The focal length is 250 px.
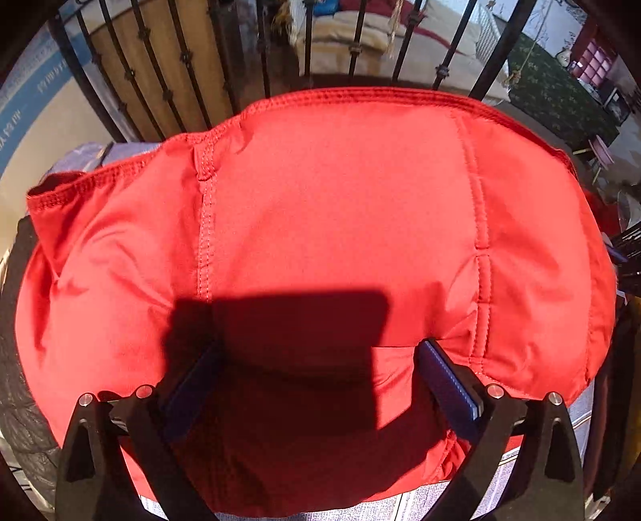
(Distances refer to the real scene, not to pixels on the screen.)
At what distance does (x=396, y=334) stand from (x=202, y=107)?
0.919 metres

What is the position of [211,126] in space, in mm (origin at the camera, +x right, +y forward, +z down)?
(-398, 747, -537)

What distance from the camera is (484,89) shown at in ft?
1.324

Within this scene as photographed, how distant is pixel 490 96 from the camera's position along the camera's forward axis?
774 mm

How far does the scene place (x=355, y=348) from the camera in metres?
0.108

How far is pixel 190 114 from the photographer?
2.235 ft

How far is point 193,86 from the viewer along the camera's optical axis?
559 mm

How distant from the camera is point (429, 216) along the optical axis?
10.5cm

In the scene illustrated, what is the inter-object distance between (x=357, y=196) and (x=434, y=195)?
0.037 metres

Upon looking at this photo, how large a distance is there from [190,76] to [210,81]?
76 mm

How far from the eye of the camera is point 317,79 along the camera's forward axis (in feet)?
2.820

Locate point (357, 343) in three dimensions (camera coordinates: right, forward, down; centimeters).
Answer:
(1.8, 10.8, 3.3)

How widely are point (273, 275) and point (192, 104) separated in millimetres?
884

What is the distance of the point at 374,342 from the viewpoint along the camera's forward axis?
10.8 centimetres

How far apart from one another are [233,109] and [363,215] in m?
0.834

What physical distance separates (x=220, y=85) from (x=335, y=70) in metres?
0.522

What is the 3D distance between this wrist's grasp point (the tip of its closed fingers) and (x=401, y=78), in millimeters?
1137

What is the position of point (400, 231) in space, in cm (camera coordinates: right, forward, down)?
(3.7, 10.6, -1.7)

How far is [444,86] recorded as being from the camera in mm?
781
